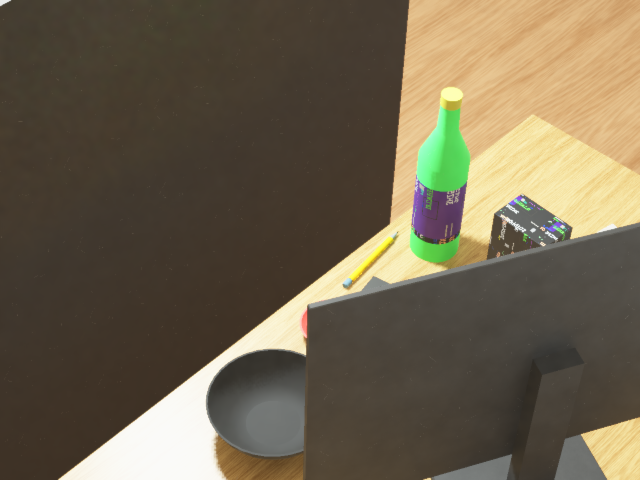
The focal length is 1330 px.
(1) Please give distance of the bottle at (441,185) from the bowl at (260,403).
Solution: 1.3 feet.
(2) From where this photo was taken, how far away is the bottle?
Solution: 6.3 feet.
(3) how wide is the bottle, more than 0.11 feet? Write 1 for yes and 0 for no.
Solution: 1
